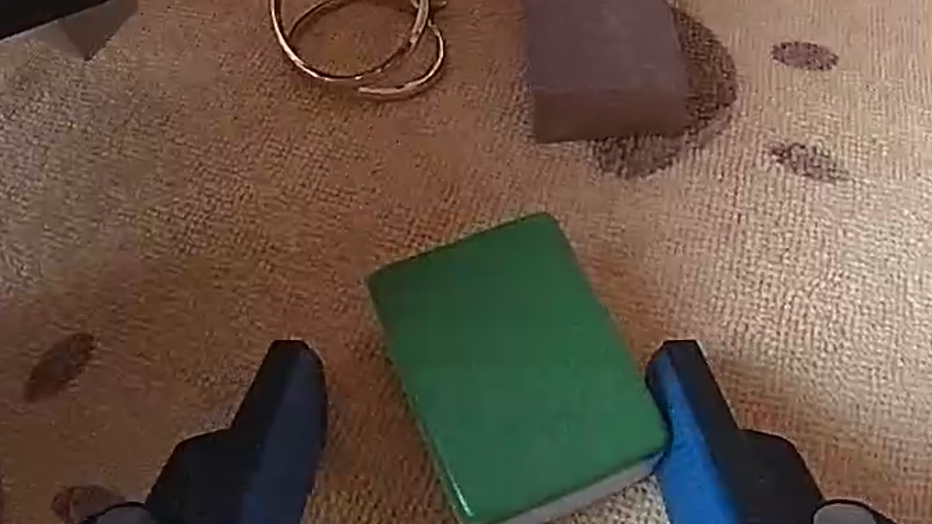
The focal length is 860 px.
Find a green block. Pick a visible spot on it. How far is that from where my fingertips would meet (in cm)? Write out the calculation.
Where the fingertips would meet: at (497, 377), depth: about 12.9 cm
Green block: at (513, 375), depth: about 10.8 cm
Forward = object depth - fingertip depth = 10.8 - 12.9 = -2.1 cm
Right of the fingertips: about 0.2 cm
Down from the fingertips: about -0.6 cm
Total distance = sqrt(forward^2 + right^2 + down^2) = sqrt((-2.1)^2 + 0.2^2 + (-0.6)^2) = 2.2 cm
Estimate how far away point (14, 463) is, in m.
0.12
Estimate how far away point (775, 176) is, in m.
0.15
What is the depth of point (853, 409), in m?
0.12
